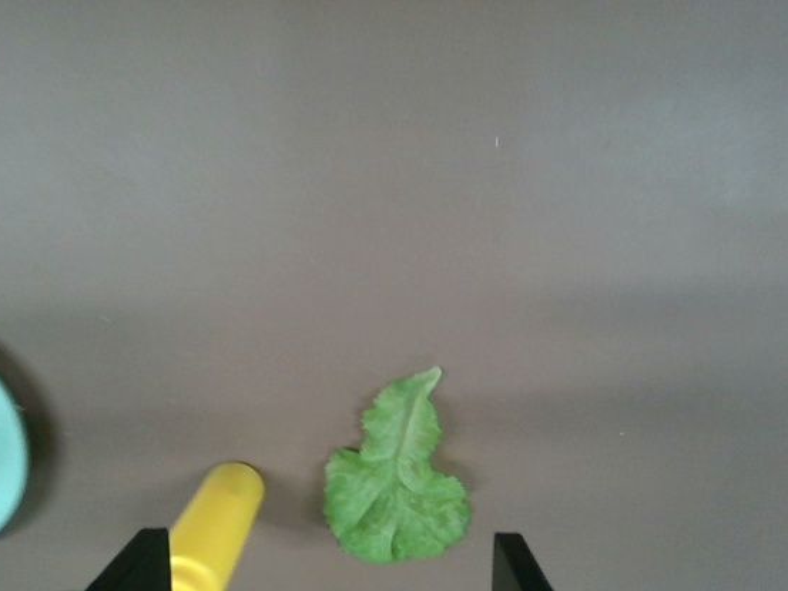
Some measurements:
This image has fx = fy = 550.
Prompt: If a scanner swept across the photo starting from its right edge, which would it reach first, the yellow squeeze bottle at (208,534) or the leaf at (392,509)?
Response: the leaf

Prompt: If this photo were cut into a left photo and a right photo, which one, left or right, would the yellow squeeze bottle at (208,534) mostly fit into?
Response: left

